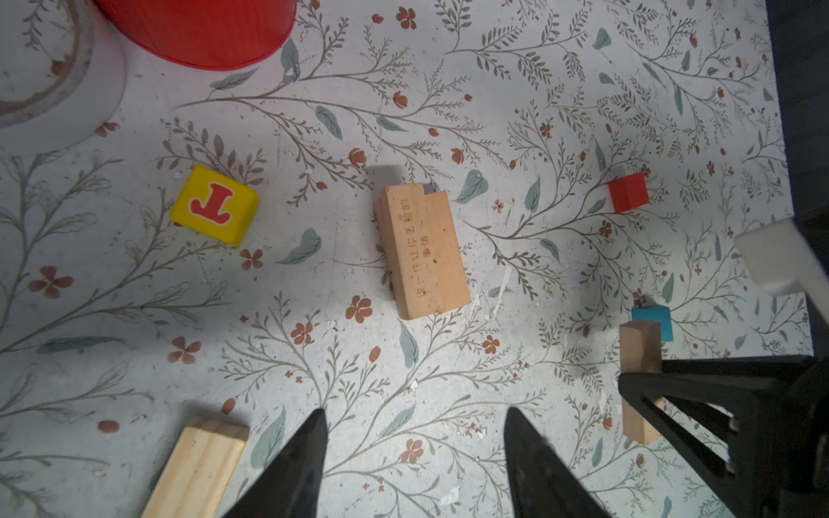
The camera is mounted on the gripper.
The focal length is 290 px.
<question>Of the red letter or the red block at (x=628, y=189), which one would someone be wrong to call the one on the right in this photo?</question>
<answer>the red letter</answer>
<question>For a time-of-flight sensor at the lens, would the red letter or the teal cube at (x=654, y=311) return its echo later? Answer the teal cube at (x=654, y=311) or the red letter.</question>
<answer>the teal cube</answer>
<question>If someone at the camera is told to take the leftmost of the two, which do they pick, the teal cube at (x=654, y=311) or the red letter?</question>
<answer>the red letter</answer>
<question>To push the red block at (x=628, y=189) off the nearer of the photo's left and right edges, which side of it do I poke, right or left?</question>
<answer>left</answer>
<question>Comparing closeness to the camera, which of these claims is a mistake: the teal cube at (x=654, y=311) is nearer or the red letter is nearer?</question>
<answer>the teal cube is nearer</answer>
